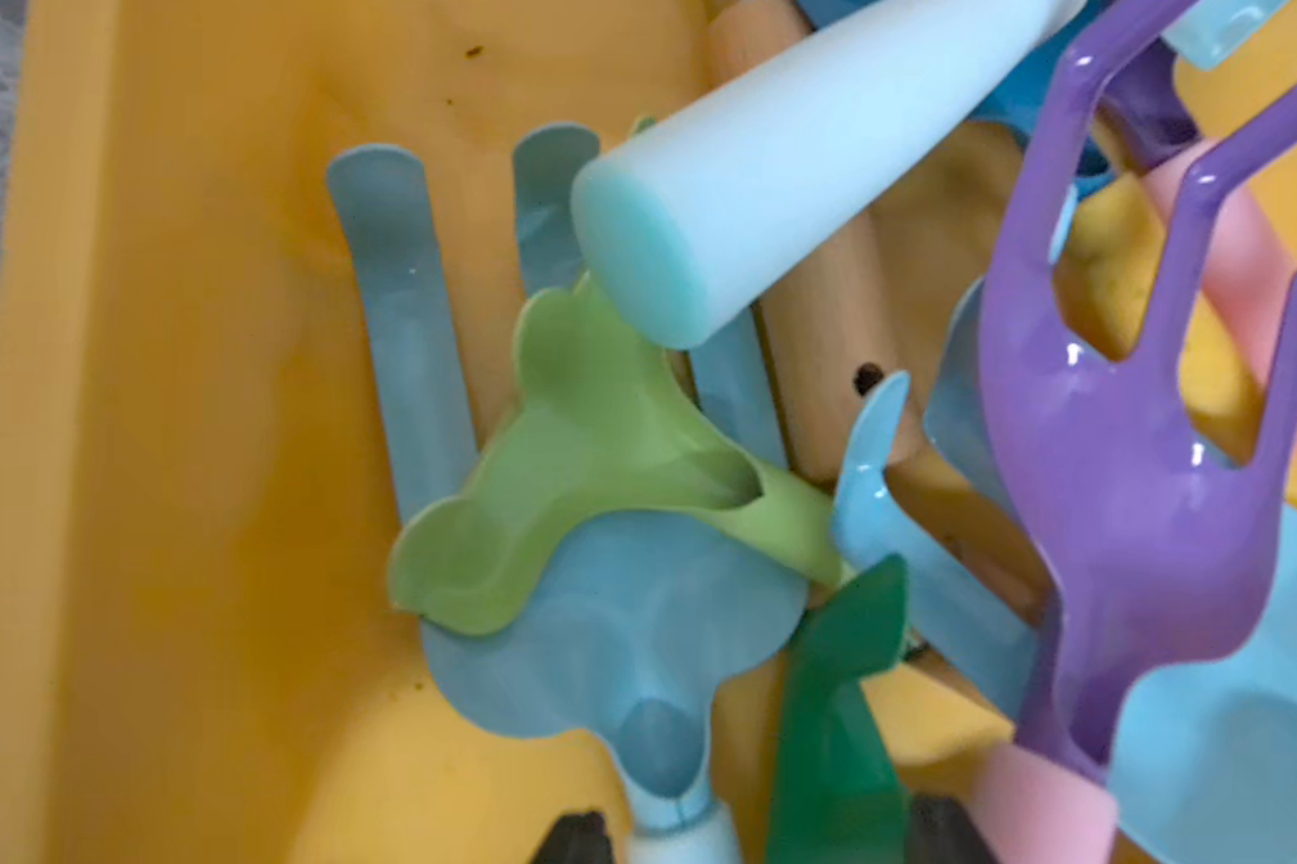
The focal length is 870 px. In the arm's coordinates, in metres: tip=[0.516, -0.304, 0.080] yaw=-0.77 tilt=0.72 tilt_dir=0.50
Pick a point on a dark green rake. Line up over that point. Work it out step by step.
Dark green rake: pixel (827, 827)
Going straight down, the gripper lands at: (704, 770)
Offset right in the image ≈ 0.018 m
Offset up in the image ≈ -0.007 m
Image right, in the arm's axes = (cos(yaw), sin(yaw)) = (cos(-0.77), sin(-0.77)) = (0.718, -0.696)
Image up, in the arm's axes = (-sin(yaw), cos(yaw)) = (0.696, 0.718)
Move = offset right × image right + offset up × image up = 0.018 × (0.718, -0.696) + (-0.007) × (0.696, 0.718) = (0.008, -0.018) m
New position = tip + move = (0.516, -0.304) + (0.008, -0.018) = (0.524, -0.322) m
Length of the move = √(0.008² + (-0.018)²) = 0.01970 m
Lined up before the move (within 0.02 m)? 0.01970 < 0.02, so yes
